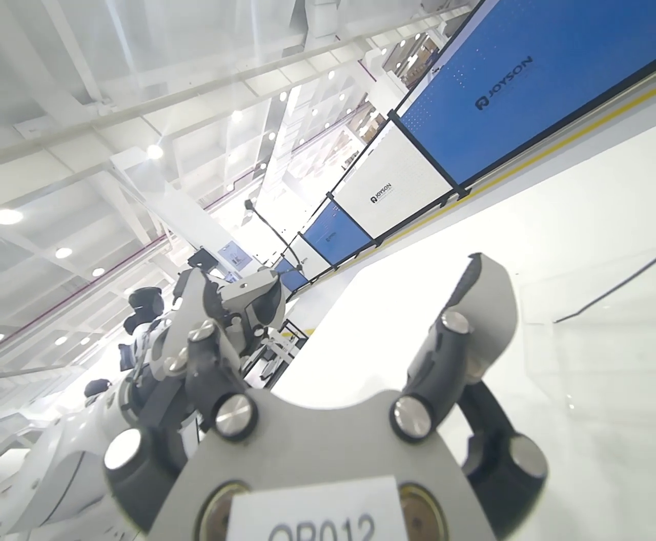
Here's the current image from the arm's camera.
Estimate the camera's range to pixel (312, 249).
4070 mm
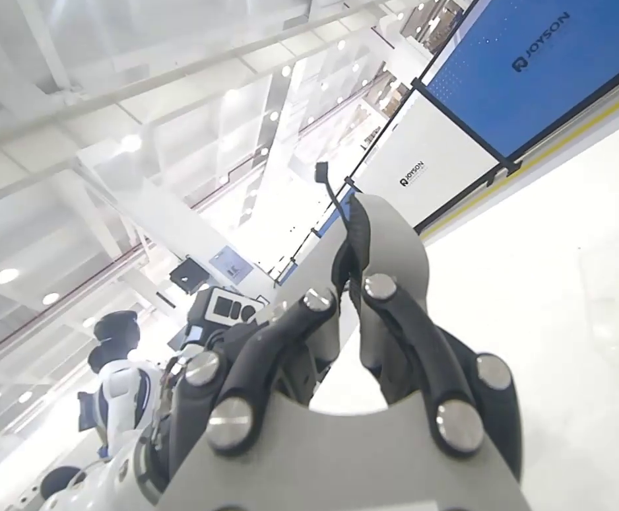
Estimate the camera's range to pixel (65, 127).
5124 mm
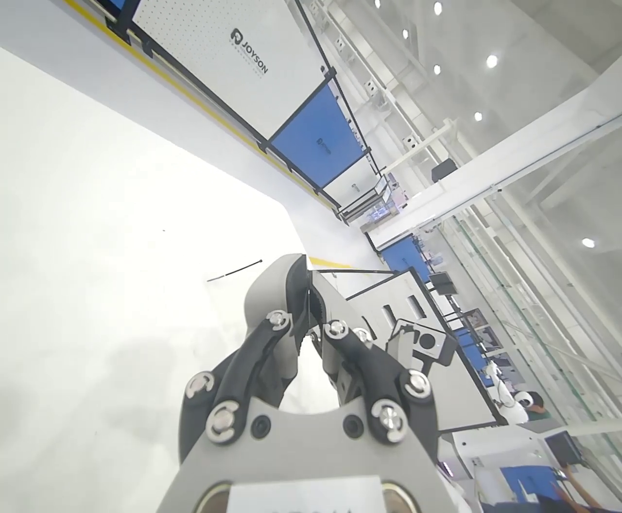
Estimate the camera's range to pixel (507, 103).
3146 mm
